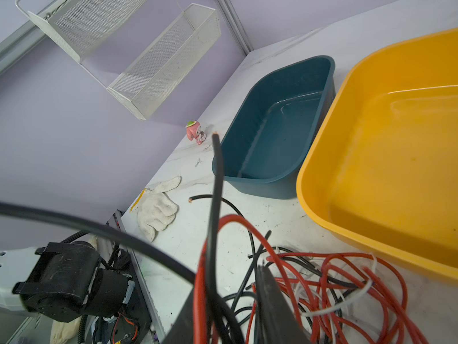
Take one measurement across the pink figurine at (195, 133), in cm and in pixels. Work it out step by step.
Real size: about 6.2 cm
Edge pixels: (189, 121), (200, 143)
Size in pixels = sqrt((200 - 189)^2 + (143 - 121)^2) = 25 px
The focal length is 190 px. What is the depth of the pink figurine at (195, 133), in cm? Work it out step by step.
Depth = focal length * real size / size in pixels = 190 * 6.2 / 25 = 47.1 cm
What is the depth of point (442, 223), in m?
0.173
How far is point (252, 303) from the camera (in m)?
0.228
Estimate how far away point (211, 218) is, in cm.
8.0
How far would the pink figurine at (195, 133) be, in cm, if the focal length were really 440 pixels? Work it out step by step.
Depth = focal length * real size / size in pixels = 440 * 6.2 / 25 = 109.1 cm
